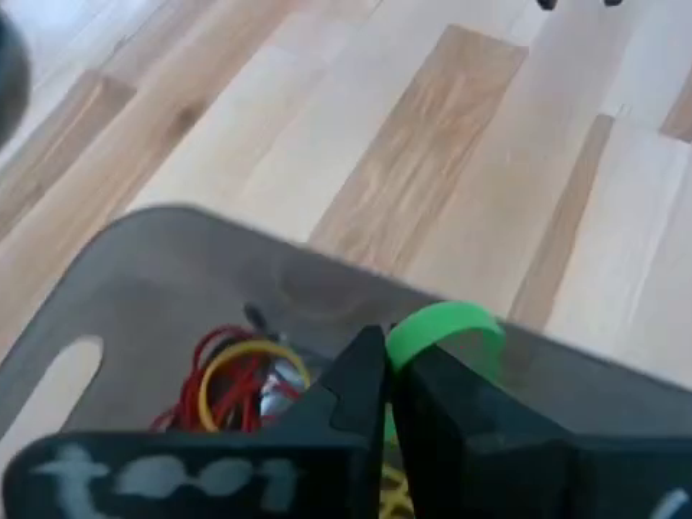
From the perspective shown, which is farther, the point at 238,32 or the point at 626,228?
the point at 238,32

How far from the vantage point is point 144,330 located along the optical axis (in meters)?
0.199

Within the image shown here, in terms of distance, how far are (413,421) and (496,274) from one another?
12.8 cm

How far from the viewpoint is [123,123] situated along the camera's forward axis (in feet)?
0.811

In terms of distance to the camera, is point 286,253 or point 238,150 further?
point 238,150

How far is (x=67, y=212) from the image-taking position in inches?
8.92

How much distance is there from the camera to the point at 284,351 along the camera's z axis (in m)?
0.189

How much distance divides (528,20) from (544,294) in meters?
0.161

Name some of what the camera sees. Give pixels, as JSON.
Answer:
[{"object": "green band", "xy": [450, 325]}]

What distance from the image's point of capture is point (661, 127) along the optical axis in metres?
0.221

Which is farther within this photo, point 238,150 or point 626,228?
point 238,150

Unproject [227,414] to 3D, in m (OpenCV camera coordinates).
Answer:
(-0.045, 0.059, 0.177)

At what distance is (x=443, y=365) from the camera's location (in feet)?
0.267

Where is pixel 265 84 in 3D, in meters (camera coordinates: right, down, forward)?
(-0.043, -0.094, 0.251)

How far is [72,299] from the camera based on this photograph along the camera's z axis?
0.680 ft

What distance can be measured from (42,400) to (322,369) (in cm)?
11.6

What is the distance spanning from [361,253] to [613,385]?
0.367 feet

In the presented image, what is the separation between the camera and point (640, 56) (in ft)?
0.787
